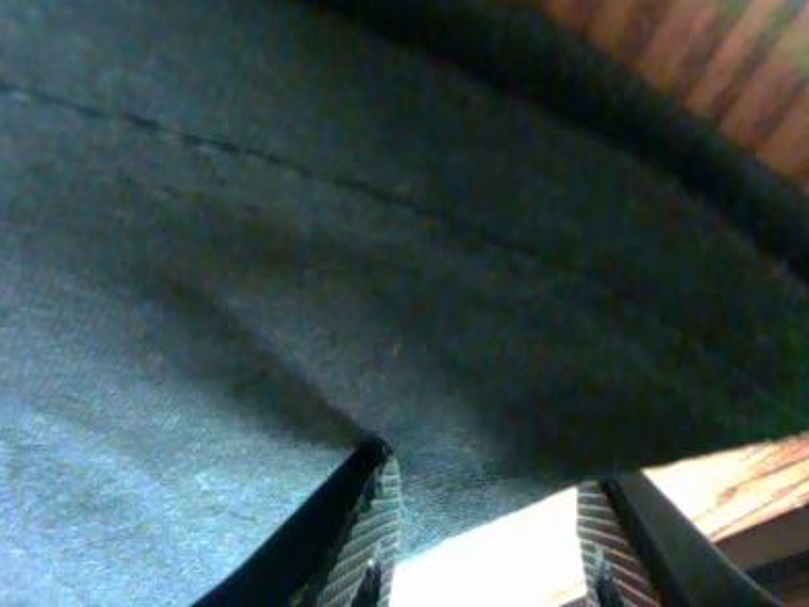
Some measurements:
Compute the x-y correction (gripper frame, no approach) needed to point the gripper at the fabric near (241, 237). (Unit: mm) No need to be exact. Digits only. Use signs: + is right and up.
[-22, +45]
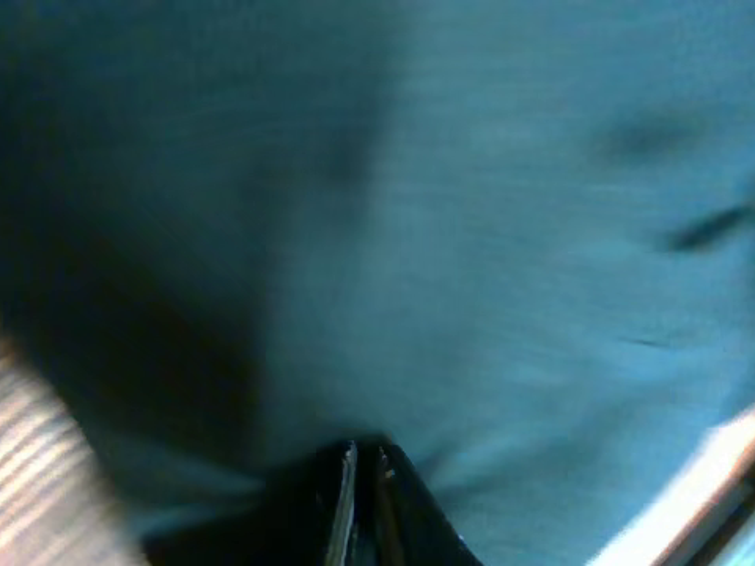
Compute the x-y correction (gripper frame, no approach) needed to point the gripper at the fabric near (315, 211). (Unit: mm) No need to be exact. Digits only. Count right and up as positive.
[-11, +37]
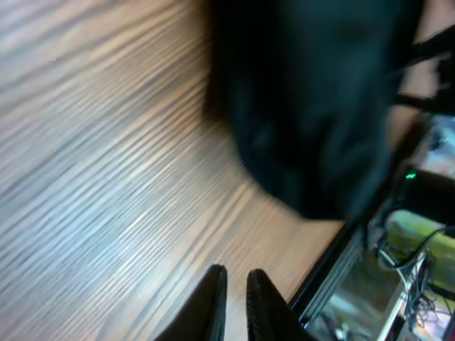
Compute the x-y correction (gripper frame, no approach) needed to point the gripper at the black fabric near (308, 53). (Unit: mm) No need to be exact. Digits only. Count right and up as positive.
[+35, +58]
